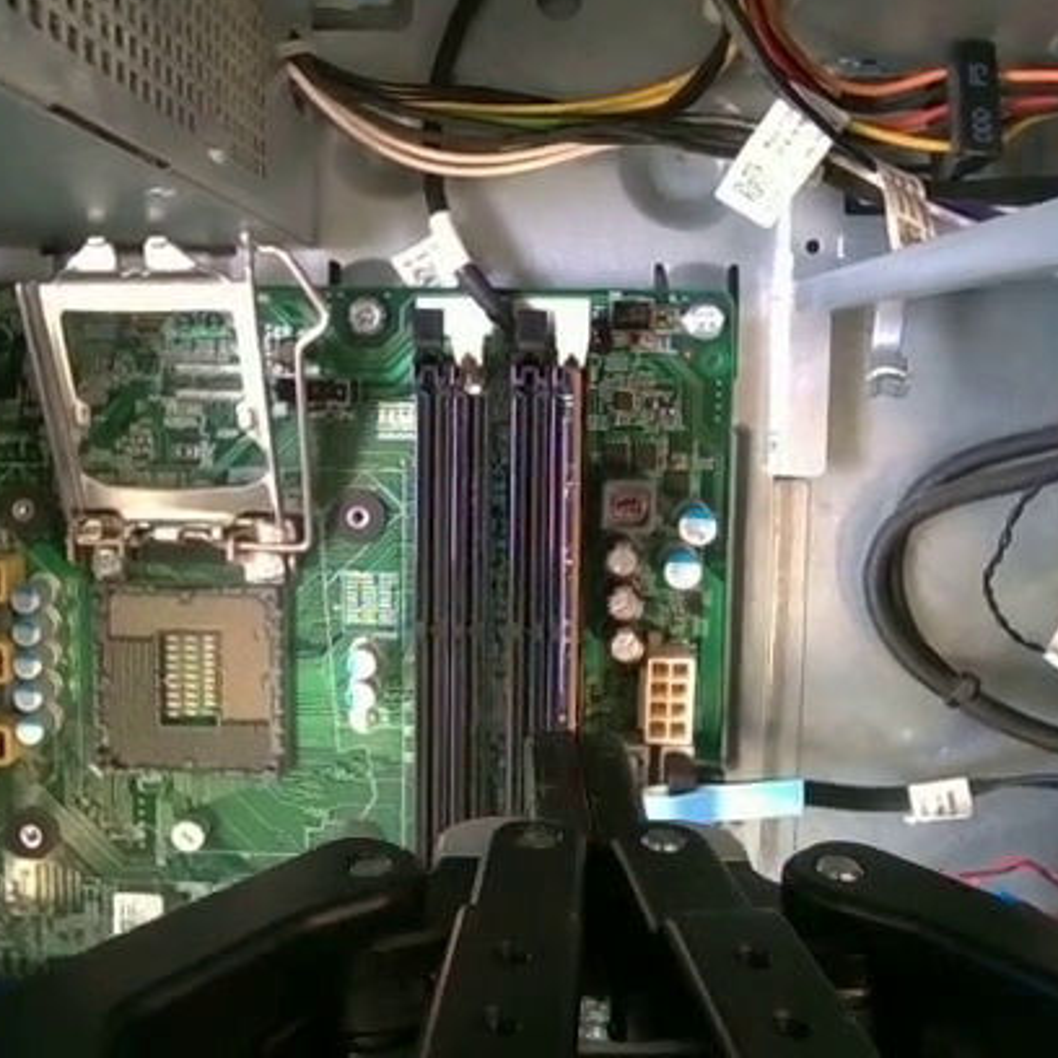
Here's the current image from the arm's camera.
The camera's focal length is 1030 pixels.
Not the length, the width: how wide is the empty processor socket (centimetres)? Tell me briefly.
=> For the empty processor socket, the width is 4 centimetres.
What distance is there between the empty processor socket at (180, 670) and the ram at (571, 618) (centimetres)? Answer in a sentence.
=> The vector from the empty processor socket to the ram has a length of 9 centimetres.
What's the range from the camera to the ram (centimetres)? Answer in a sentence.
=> Along the camera's viewing axis, the ram is 21 centimetres out.
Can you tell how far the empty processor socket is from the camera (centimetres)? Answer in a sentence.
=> From the lens, the empty processor socket is about 23 centimetres away.
